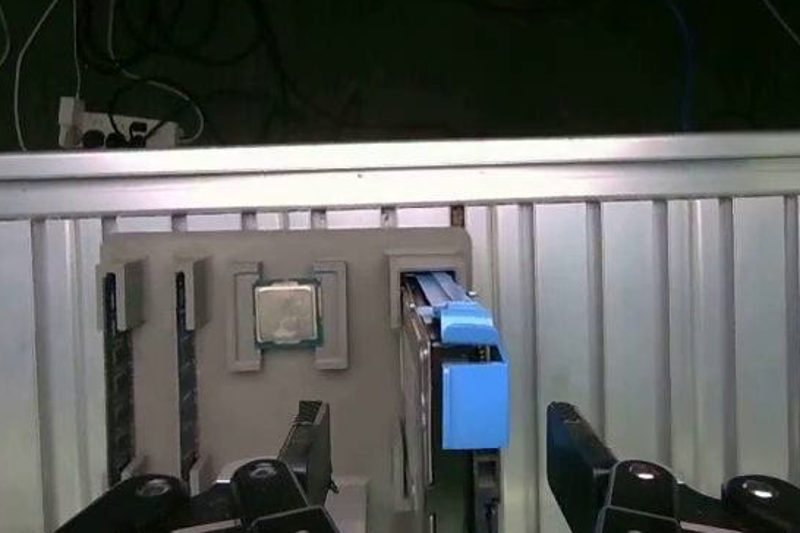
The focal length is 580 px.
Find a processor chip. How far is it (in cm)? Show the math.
Position in the image: (284, 303)
Endpoints: (255, 314), (320, 314)
Size in the image = 320 - 255 = 65 px
True size ≈ 3.5 cm
Depth = focal length * true size / size in the image = 580 * 3.5 / 65 = 31.2 cm
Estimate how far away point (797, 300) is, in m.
0.344
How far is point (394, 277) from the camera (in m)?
0.298
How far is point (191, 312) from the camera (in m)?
0.300
